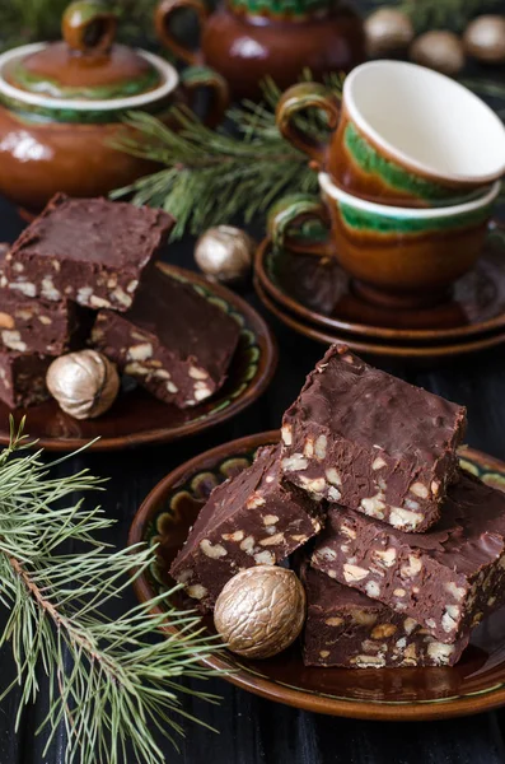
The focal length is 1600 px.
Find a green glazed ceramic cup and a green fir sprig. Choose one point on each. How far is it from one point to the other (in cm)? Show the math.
Green glazed ceramic cup: pixel (388, 242), depth ~ 74.3 cm
Green fir sprig: pixel (219, 164), depth ~ 86.7 cm
Gap across the image ~ 9.7 cm
Depth gap = 86.7 - 74.3 = 12.4 cm
Straight-line distance = sqrt(gap across the image**2 + depth gap**2) = sqrt(9.7**2 + 12.4**2) = 15.7 cm
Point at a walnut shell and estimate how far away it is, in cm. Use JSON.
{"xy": [261, 611], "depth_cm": 57.0}
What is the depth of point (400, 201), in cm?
73.0
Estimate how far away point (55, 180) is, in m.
0.833
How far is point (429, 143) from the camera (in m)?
0.803
